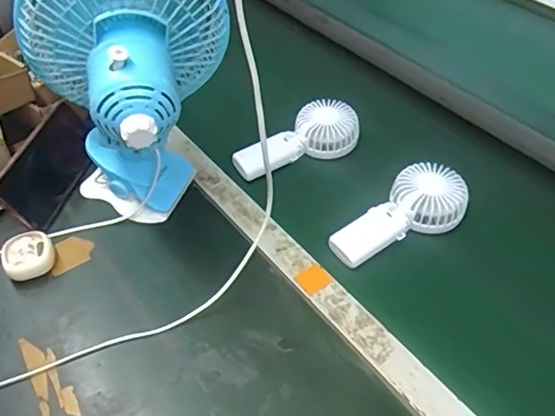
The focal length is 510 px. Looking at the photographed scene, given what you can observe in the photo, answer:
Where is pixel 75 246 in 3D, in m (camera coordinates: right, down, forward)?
(-0.234, 0.045, 0.582)

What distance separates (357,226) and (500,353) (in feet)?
1.153

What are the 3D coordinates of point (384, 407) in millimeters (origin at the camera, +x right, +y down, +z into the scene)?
(97, 182, 476)

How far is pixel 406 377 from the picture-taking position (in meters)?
0.495

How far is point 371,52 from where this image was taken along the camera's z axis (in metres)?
0.980

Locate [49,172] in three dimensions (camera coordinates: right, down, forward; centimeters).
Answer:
(-34.3, -5.3, 74.8)

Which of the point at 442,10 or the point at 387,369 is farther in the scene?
the point at 442,10

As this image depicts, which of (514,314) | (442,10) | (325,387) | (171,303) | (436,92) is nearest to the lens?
(325,387)

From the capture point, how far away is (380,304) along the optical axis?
2.644 ft

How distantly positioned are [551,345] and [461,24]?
26.90 inches

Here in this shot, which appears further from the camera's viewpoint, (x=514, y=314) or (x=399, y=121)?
(x=399, y=121)

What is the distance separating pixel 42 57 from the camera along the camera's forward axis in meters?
0.503

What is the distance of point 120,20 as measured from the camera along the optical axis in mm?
483

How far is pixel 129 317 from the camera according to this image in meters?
0.530

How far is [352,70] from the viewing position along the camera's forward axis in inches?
40.19

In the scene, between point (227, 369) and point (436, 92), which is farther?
point (436, 92)

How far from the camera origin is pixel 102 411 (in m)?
0.468

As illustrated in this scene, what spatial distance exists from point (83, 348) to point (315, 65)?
28.23 inches

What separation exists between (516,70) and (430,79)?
0.863 feet

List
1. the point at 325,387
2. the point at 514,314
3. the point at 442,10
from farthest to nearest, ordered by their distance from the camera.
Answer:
1. the point at 442,10
2. the point at 514,314
3. the point at 325,387

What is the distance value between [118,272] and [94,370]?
11.6 cm

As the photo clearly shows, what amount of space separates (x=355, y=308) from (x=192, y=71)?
312 mm

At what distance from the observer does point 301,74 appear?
101.9 centimetres
